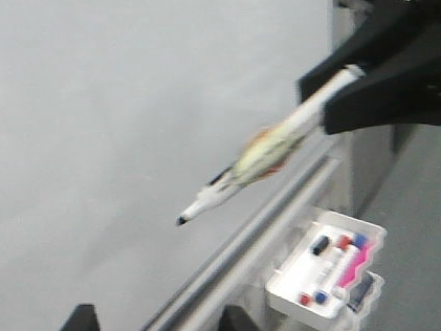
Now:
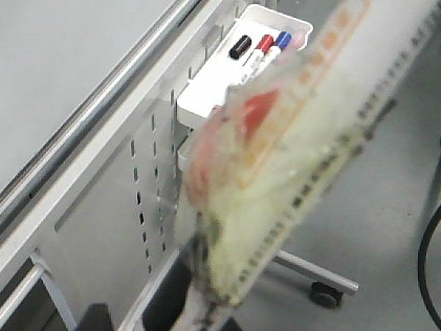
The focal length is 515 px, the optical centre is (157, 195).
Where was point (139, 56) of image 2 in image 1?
[235, 245]
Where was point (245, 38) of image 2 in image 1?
[323, 237]
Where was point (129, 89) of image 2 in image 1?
[227, 272]
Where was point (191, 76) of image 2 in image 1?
[276, 267]
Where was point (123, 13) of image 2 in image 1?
[222, 214]
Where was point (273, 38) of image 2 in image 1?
[349, 238]
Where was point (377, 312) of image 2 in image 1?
out of view
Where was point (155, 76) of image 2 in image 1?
[247, 263]
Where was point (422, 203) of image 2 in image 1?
out of view
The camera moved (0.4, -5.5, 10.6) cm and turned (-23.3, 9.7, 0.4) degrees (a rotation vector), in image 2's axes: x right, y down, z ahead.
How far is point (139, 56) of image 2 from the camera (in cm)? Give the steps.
Same point in image 1: (235, 245)
Lens distortion: small
Corrected for the turn = (235, 245) rotated by (23.3, -9.7, -0.4) degrees = (147, 30)
Parallax in y = 30 - 56 = -26 px
Pixels from centre = 30 - 195 = -165 px
Depth = (focal length * move down - pixels from centre * move ahead) / parallax = (515 * (-5.5) - (-165) * 10.6) / (-26) = (-2832.5 - (-1749)) / (-26) = -1083.5 / (-26) = 41.7 cm
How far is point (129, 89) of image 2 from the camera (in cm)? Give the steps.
Same point in image 1: (227, 272)
Lens distortion: small
Corrected for the turn = (227, 272) rotated by (23.3, -9.7, -0.4) degrees = (139, 58)
Parallax in y = 58 - 89 = -31 px
Pixels from centre = 58 - 195 = -137 px
Depth = (focal length * move down - pixels from centre * move ahead) / parallax = (515 * (-5.5) - (-137) * 10.6) / (-31) = (-2832.5 - (-1452.2)) / (-31) = -1380.3 / (-31) = 44.5 cm
